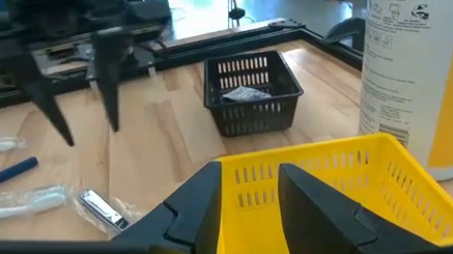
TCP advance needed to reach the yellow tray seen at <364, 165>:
162 millimetres
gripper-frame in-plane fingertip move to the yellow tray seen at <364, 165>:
110 millimetres to the right; 85 millimetres down
